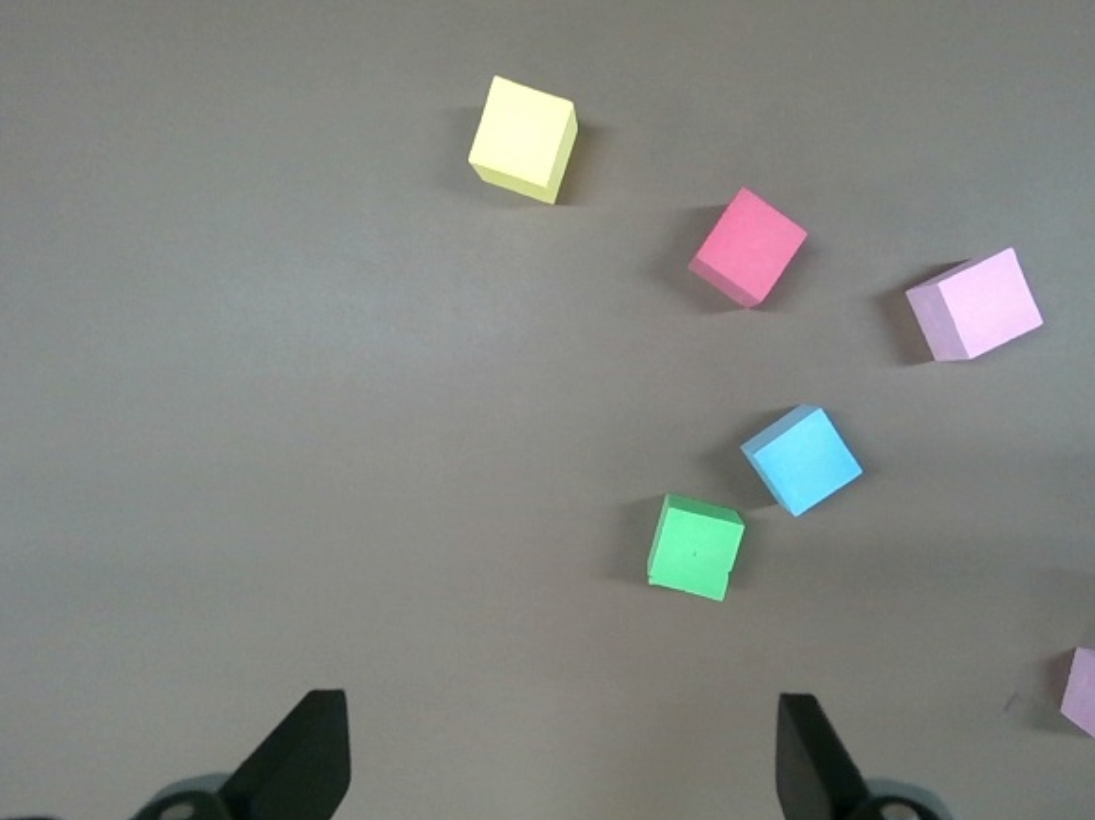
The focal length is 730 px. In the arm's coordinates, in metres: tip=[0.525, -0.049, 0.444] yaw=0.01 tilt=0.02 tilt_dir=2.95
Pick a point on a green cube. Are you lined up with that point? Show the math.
Green cube: pixel (697, 544)
Going straight down, the gripper lands at: (608, 488)
Offset right in the image ≈ 0.068 m
Offset up in the image ≈ -0.037 m
Image right, in the arm's axes = (cos(yaw), sin(yaw)) = (cos(0.01), sin(0.01)) = (1.000, 0.010)
Image up, in the arm's axes = (-sin(yaw), cos(yaw)) = (-0.010, 1.000)
Move = offset right × image right + offset up × image up = 0.068 × (1.000, 0.010) + (-0.037) × (-0.010, 1.000) = (0.068, -0.036) m
Goal = tip + move = (0.525, -0.049) + (0.068, -0.036) = (0.593, -0.085) m
Length of the move = √(0.068² + (-0.036)²) = 0.077 m
Lined up (within 0.02 m)? 0.077 ≥ 0.02, so no
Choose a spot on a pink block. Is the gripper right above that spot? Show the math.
Pink block: pixel (749, 245)
Going straight down, the gripper lands at: (608, 488)
Offset right in the image ≈ 0.107 m
Offset up in the image ≈ 0.184 m
Image right, in the arm's axes = (cos(yaw), sin(yaw)) = (cos(0.01), sin(0.01)) = (1.000, 0.010)
Image up, in the arm's axes = (-sin(yaw), cos(yaw)) = (-0.010, 1.000)
Move = offset right × image right + offset up × image up = 0.107 × (1.000, 0.010) + 0.184 × (-0.010, 1.000) = (0.105, 0.185) m
Goal = tip + move = (0.525, -0.049) + (0.105, 0.185) = (0.630, 0.136) m
Length of the move = √(0.105² + 0.185²) = 0.213 m
Lined up (within 0.02 m)? 0.213 ≥ 0.02, so no
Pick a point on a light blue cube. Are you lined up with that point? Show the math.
Light blue cube: pixel (800, 456)
Going straight down, the gripper lands at: (608, 488)
Offset right in the image ≈ 0.145 m
Offset up in the image ≈ 0.030 m
Image right, in the arm's axes = (cos(yaw), sin(yaw)) = (cos(0.01), sin(0.01)) = (1.000, 0.010)
Image up, in the arm's axes = (-sin(yaw), cos(yaw)) = (-0.010, 1.000)
Move = offset right × image right + offset up × image up = 0.145 × (1.000, 0.010) + 0.030 × (-0.010, 1.000) = (0.145, 0.031) m
Goal = tip + move = (0.525, -0.049) + (0.145, 0.031) = (0.670, -0.018) m
Length of the move = √(0.145² + 0.031²) = 0.148 m
Lined up (within 0.02 m)? 0.148 ≥ 0.02, so no
